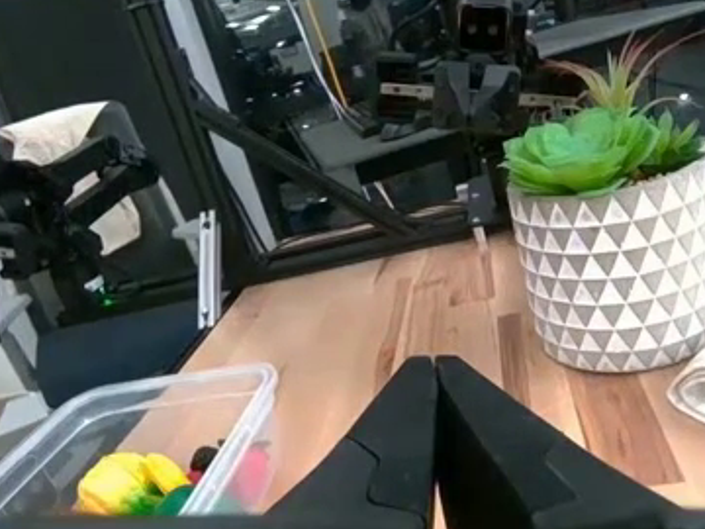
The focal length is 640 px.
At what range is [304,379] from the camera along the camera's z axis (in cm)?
54.3

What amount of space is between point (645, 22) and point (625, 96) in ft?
3.034

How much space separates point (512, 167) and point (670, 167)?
99mm

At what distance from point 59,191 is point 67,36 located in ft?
8.827

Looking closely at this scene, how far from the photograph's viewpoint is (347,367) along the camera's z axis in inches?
21.24

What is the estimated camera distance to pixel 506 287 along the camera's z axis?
596 millimetres

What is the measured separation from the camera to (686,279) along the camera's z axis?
1.264 ft

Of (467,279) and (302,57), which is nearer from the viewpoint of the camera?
(467,279)

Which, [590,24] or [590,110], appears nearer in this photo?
[590,110]

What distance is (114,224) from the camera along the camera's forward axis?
1.844 metres

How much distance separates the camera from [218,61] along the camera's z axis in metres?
3.550

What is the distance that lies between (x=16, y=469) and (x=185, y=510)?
170 mm

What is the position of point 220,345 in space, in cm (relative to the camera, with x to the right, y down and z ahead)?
(-13.6, 8.5, 66.9)

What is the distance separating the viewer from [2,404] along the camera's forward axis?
2960mm

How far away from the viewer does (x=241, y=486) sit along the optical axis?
36.9cm

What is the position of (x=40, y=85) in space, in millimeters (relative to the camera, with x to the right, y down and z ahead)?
(-1417, -814, 2957)

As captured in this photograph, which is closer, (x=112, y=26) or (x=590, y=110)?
(x=590, y=110)

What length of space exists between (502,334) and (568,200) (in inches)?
6.50

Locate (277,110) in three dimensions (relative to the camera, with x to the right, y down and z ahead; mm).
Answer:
(-417, -859, 3602)

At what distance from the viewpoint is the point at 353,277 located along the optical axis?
0.747 meters

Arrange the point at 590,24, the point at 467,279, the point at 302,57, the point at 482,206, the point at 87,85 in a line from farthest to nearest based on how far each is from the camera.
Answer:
1. the point at 302,57
2. the point at 87,85
3. the point at 590,24
4. the point at 482,206
5. the point at 467,279

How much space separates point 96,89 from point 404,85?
9.877 feet

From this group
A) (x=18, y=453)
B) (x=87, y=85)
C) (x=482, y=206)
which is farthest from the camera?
(x=87, y=85)
